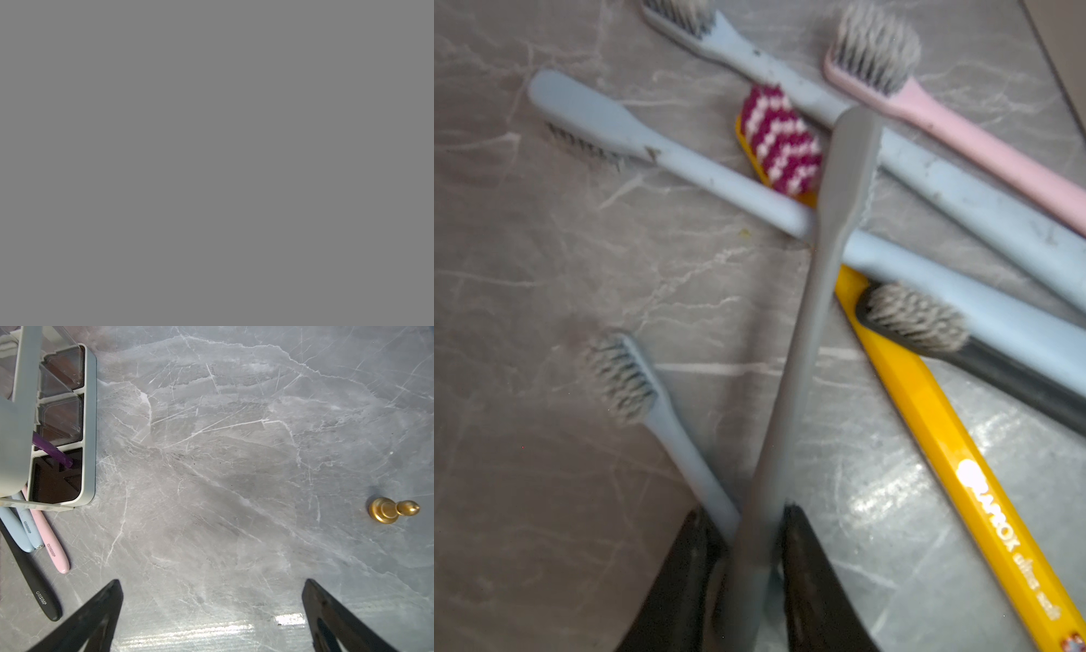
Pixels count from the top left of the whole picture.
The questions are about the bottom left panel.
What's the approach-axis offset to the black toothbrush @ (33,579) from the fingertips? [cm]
8.7 cm more.

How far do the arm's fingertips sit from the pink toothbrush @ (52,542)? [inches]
It's 9.5 in.

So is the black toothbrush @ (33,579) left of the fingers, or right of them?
Left, judging by the image.

